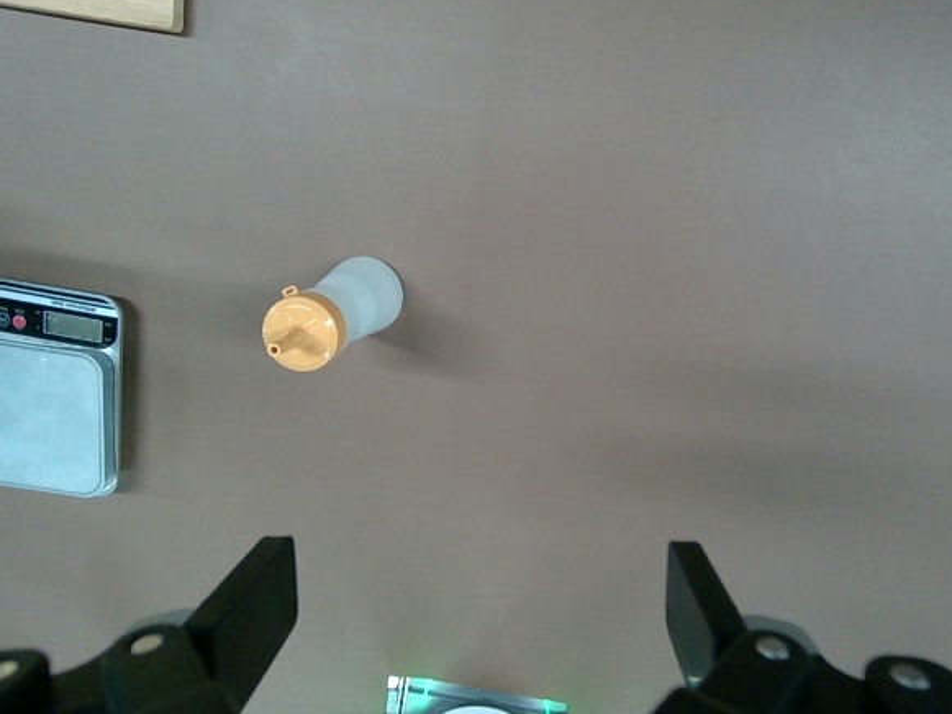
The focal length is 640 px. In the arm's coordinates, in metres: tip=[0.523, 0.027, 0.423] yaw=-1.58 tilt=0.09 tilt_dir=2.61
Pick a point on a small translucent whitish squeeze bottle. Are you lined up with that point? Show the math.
Small translucent whitish squeeze bottle: pixel (358, 297)
Spot straight below the gripper: (532, 298)
Offset right in the picture ~ -0.132 m
Offset up in the picture ~ 0.017 m
Picture right, in the arm's axes = (cos(yaw), sin(yaw)) = (cos(-1.58), sin(-1.58)) = (-0.009, -1.000)
Picture up, in the arm's axes = (-sin(yaw), cos(yaw)) = (1.000, -0.009)
Move = offset right * picture right + offset up * picture up = -0.132 * (-0.009, -1.000) + 0.017 * (1.000, -0.009) = (0.018, 0.132) m
Target = tip + move = (0.523, 0.027) + (0.018, 0.132) = (0.541, 0.159) m
Distance to move = sqrt(0.018**2 + 0.132**2) = 0.133 m
Lined up (within 0.02 m)? 0.133 >= 0.02, so no
